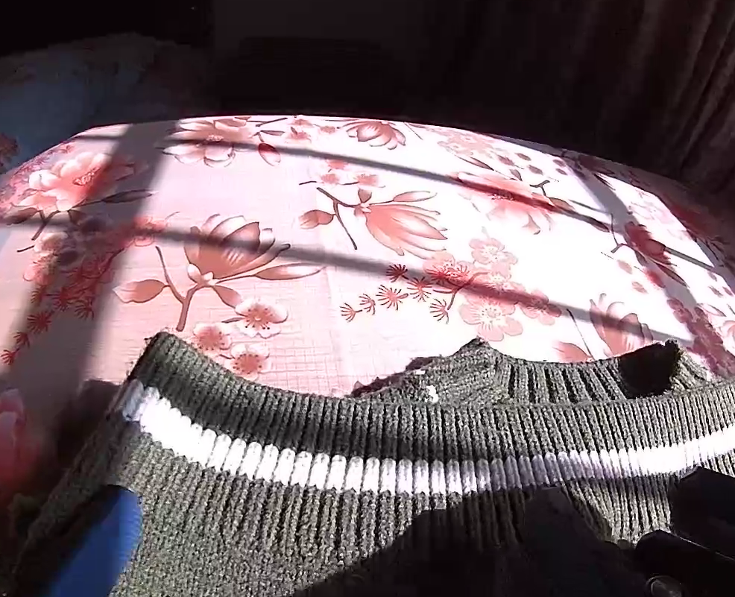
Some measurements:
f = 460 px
For this image, determine the depth of the point at x=406, y=89. [millimetres] Digits only. Answer: 1342
So how much further back is the point at x=652, y=399 than the point at x=188, y=556, then? [millimetres] Digits only. Answer: 66
depth from camera for the bed at x=335, y=192
[millimetres] Digits only. Answer: 271
Camera distance of the point at x=501, y=299? [millimetres] Digits only. Answer: 226
